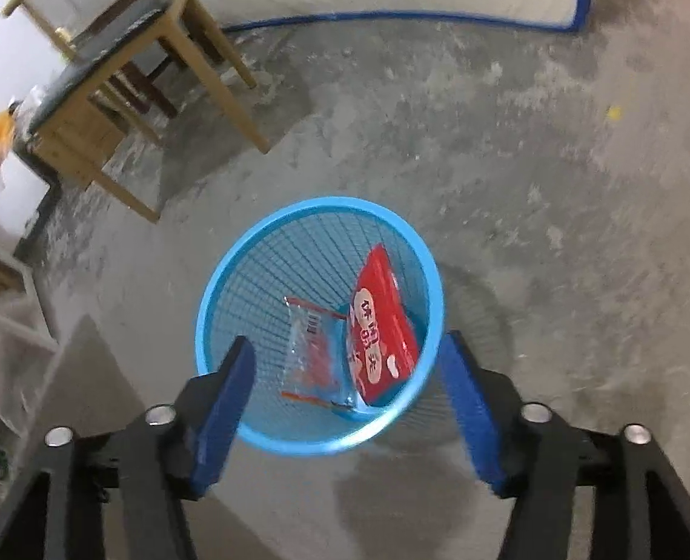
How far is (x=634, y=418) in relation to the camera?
1.136 ft

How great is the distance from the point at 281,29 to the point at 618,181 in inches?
44.08

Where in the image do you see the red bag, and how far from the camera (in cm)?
[380, 317], 35.4 cm

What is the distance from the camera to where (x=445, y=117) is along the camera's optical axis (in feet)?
2.091

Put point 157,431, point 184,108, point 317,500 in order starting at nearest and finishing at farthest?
point 157,431
point 317,500
point 184,108

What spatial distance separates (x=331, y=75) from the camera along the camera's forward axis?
82.0cm

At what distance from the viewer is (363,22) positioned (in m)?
0.887

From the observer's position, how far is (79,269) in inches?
36.37

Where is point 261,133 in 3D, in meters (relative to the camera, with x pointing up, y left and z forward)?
(0.343, 0.198, 0.816)

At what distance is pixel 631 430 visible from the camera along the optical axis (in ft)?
0.207

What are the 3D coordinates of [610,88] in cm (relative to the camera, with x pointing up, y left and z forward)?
(36.3, -52.7, 52.1)

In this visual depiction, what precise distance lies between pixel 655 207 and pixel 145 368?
96.4 cm

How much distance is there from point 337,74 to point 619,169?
2.192ft

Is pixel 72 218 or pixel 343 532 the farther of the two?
pixel 72 218

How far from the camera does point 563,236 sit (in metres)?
0.472

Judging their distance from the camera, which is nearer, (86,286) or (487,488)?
(487,488)

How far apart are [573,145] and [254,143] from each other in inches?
26.56

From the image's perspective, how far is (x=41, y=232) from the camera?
1.194m

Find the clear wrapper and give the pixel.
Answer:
[313, 353]
